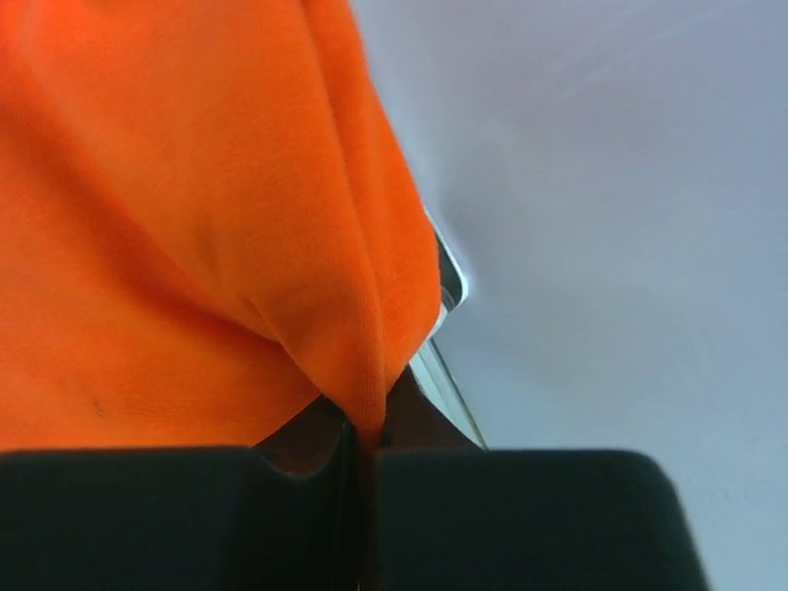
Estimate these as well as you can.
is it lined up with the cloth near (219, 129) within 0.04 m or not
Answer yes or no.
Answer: No.
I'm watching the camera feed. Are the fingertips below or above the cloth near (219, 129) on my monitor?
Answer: Below.
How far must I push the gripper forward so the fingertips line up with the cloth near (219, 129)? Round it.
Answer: ~5 cm.
